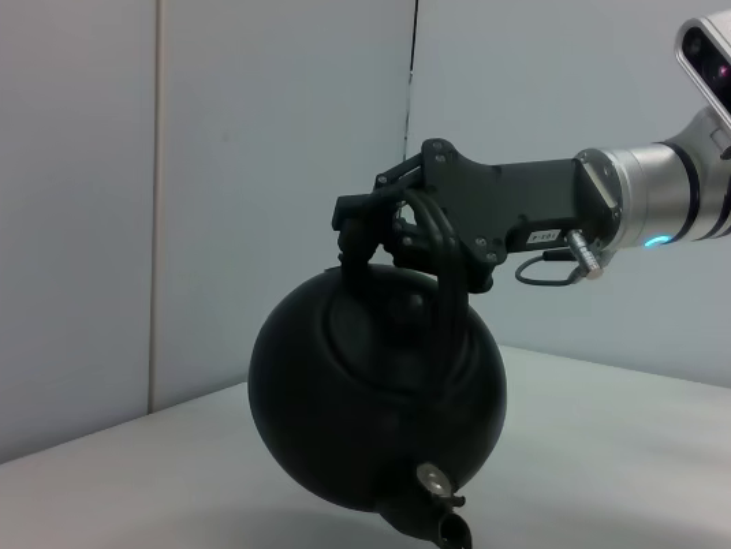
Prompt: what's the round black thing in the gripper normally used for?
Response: It's normally used for heating or pouring hot water.

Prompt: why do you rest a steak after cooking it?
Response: Resting lets the juices settle so less runs out when you cut it.

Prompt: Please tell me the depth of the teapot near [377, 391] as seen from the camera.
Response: That's 35.7 cm.

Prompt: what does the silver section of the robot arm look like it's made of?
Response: Bare metal, probably aluminium

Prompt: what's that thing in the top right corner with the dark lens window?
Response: A camera module

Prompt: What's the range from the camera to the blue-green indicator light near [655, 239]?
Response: Around 43.6 cm.

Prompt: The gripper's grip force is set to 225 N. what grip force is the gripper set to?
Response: The gripper is set to 225 N.

